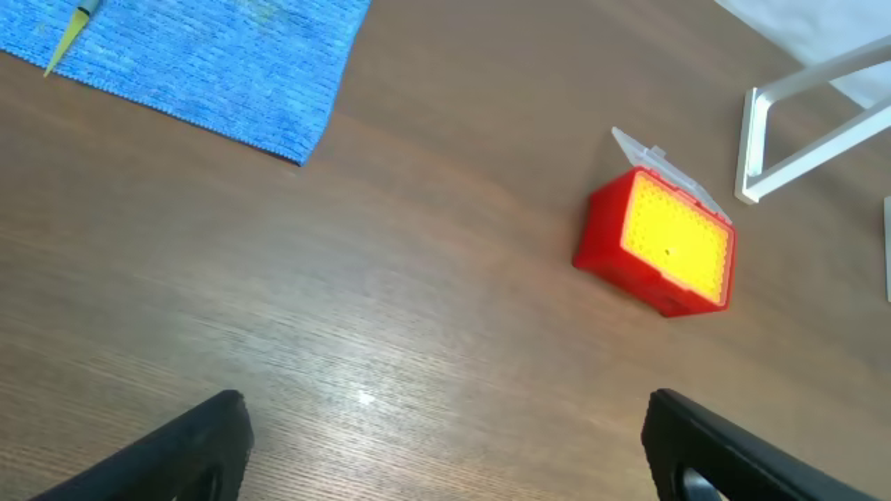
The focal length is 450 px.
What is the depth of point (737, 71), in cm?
59.8
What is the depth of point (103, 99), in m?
0.29
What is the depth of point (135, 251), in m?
0.28
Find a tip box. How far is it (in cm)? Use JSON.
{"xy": [661, 247], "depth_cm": 37.6}
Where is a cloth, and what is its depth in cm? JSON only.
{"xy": [238, 63], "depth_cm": 33.1}
